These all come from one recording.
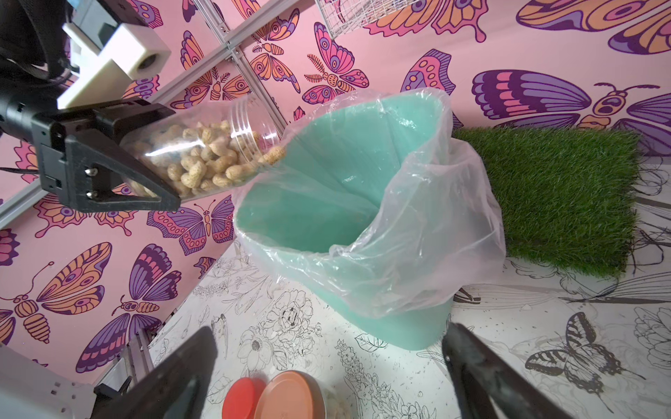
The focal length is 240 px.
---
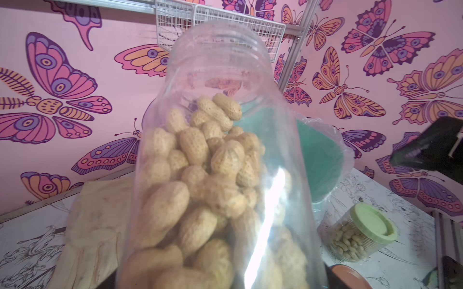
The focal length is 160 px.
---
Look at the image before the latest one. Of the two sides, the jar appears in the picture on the left.
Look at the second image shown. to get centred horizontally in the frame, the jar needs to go left.
